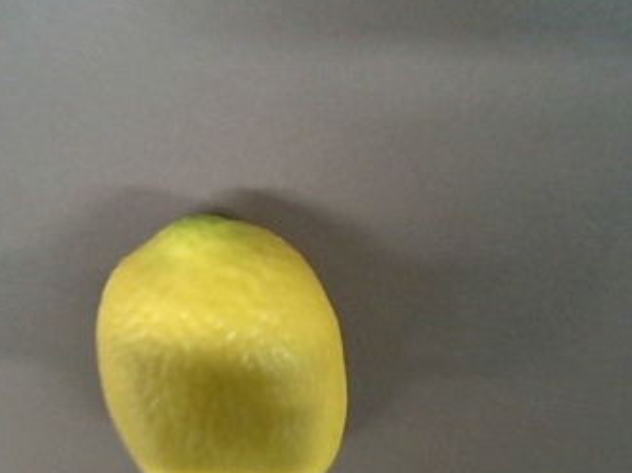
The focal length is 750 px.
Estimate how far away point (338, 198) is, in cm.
20.3
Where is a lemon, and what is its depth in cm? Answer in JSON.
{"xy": [225, 366], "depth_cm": 16.0}
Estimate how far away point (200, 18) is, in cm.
18.7
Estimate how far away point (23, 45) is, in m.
0.19
